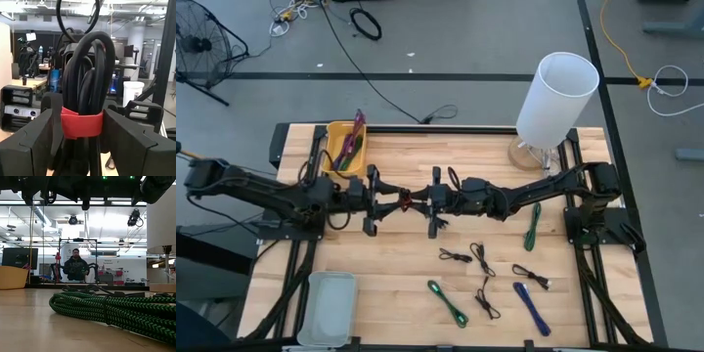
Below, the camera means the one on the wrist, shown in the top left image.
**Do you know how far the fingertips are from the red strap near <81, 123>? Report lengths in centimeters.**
roughly 1.4 cm

